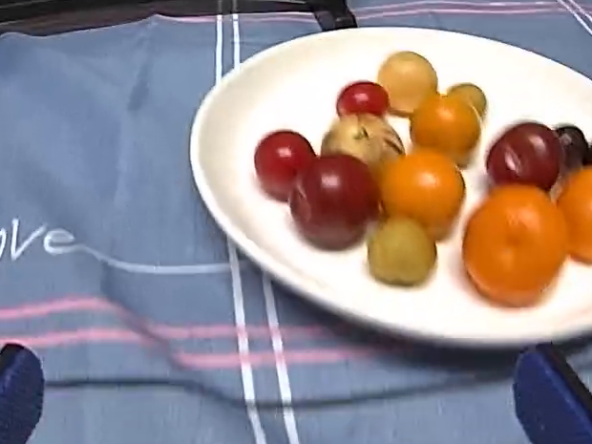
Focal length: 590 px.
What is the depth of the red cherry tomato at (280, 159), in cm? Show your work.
Real span ≈ 3.1 cm
Opposite edges: (261, 188), (298, 133)
Span in the image = √((298 - 261)² + (188 - 133)²) = 66 px
Depth = focal length · real span / span in the image = 590 · 3.1 / 66 = 27.7 cm
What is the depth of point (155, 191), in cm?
29.5
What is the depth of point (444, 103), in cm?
29.0
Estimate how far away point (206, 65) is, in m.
0.41
